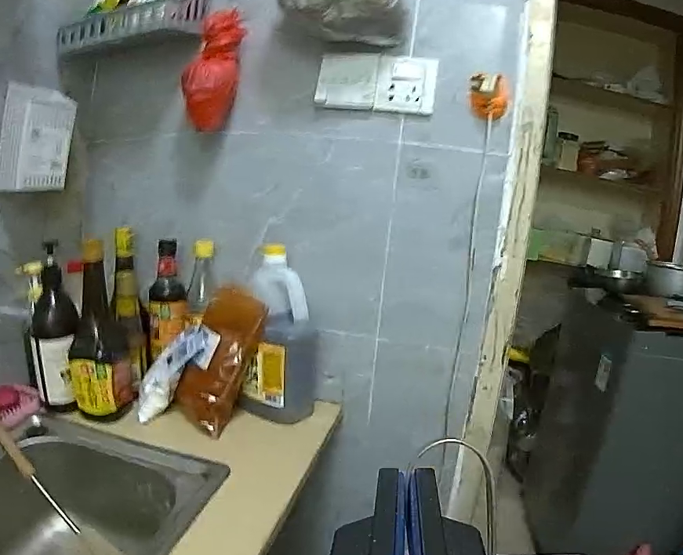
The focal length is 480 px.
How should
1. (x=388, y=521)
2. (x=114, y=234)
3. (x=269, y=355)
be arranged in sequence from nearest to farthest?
(x=388, y=521), (x=269, y=355), (x=114, y=234)

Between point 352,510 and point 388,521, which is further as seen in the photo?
point 352,510

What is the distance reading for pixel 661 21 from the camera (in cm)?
149.1

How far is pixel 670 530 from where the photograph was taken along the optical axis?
0.992 metres

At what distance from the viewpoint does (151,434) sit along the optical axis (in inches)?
24.11

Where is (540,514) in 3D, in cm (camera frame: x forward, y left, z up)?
(133.0, -63.9, -75.8)

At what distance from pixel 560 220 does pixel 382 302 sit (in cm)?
146.0

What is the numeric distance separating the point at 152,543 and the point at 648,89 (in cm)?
214.3

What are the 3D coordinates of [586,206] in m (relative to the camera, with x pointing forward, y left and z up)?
(1.836, -1.009, 0.331)

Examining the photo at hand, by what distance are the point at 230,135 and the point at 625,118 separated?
69.15 inches

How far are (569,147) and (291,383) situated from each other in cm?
163.0

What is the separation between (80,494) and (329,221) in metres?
0.533

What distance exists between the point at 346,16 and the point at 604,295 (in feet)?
3.628

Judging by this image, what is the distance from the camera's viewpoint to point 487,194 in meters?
0.658

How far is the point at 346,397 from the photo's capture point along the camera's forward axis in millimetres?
753

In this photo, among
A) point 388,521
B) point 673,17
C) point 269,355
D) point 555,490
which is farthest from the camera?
point 673,17

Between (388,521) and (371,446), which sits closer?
(388,521)

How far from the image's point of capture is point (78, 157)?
75.2 cm

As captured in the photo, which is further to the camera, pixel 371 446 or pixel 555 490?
pixel 555 490

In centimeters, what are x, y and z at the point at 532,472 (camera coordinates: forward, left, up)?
(149.4, -66.5, -67.2)

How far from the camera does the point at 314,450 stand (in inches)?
24.30

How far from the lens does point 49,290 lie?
24.79 inches

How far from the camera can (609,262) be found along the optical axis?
5.598ft
